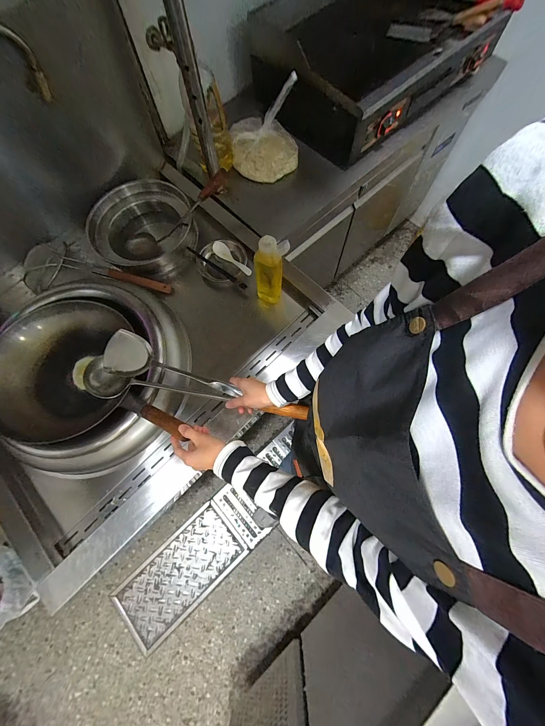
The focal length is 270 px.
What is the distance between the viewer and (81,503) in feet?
2.23

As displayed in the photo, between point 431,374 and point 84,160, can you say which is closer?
point 431,374

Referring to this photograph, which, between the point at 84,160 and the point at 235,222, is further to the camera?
the point at 84,160

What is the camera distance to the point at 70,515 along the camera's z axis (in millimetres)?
667

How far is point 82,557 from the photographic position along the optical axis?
572 millimetres

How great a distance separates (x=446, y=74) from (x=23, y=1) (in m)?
1.15

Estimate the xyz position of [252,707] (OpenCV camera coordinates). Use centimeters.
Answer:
(-6.6, 112.6, 87.6)

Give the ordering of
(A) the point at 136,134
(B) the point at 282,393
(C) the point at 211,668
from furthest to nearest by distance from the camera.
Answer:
(C) the point at 211,668
(A) the point at 136,134
(B) the point at 282,393

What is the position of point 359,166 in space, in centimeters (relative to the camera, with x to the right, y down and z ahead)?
(28.6, -65.0, 88.5)

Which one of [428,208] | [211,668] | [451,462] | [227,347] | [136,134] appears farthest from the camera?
[428,208]

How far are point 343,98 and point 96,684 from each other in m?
2.26

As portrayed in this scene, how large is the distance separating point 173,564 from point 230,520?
320 mm

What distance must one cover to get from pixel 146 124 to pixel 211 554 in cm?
172.3

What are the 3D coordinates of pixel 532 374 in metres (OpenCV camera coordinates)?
(0.157, 0.007, 0.162)

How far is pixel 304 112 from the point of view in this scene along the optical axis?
2.636ft

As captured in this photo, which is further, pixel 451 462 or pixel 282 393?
pixel 282 393

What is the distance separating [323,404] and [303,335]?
1.174 feet

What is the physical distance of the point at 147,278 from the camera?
0.79 m

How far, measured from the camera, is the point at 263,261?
2.064ft

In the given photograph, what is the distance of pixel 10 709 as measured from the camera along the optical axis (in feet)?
3.62

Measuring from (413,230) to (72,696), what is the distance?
286.4cm

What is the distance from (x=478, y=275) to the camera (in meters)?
0.19

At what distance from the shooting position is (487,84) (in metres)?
1.05
